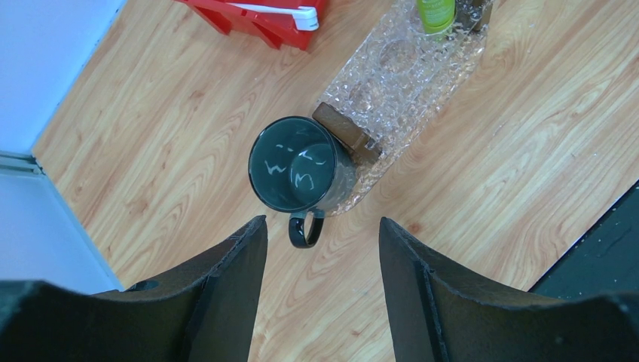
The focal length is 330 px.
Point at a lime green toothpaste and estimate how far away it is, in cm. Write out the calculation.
Position in the image: (438, 15)
Edges: (420, 16), (454, 16)
Size in the image = 454 - 420 = 34 px
Physical size ~ 3.0 cm
Distance = focal length * physical size / size in the image = 330 * 3.0 / 34 = 29.1 cm
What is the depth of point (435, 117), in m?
0.35
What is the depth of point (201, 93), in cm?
46.5
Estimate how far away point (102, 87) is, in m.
0.54
